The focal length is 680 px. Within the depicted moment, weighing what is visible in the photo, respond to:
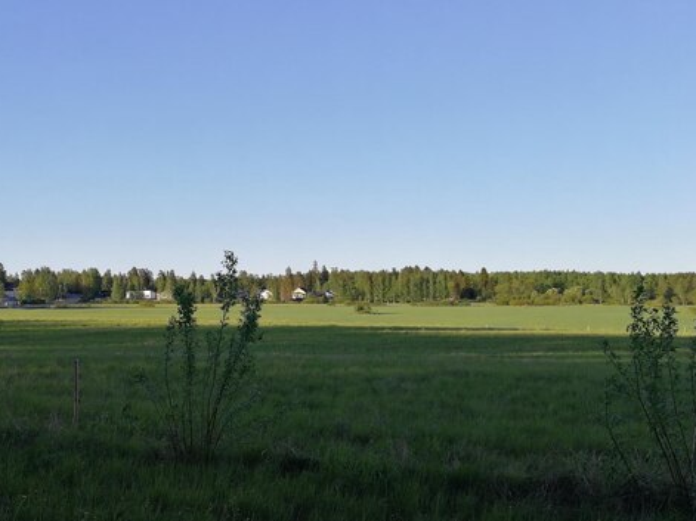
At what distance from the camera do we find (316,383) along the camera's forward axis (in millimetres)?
18699

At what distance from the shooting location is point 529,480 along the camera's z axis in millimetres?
7291

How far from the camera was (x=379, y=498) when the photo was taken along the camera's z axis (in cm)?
624

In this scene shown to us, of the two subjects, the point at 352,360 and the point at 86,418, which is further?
the point at 352,360

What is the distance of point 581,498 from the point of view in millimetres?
6791

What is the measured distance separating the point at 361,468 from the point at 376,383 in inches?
481

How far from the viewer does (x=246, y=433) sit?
858 cm

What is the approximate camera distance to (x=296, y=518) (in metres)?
5.60

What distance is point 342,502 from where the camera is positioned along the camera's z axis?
595 cm

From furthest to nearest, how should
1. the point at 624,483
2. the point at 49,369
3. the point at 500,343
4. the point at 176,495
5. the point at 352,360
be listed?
the point at 500,343, the point at 352,360, the point at 49,369, the point at 624,483, the point at 176,495

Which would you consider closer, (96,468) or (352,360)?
(96,468)

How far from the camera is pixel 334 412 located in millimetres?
13458

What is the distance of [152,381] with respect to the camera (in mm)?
17866

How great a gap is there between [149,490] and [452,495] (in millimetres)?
2827

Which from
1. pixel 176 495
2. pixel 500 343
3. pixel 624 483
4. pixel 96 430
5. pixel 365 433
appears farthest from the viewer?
pixel 500 343

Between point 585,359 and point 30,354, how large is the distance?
2505 cm

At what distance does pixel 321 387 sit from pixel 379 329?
50456 millimetres

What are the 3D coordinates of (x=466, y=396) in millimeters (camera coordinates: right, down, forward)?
(2891, 3341, 16998)

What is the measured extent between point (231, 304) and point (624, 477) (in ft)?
14.6

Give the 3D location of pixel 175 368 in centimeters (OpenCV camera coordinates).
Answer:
(-529, 330, 2068)

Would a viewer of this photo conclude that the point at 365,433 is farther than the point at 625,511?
Yes

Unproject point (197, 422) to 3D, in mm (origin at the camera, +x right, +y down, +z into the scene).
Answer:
(-1873, 2021, 8417)

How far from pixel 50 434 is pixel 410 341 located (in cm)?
4236
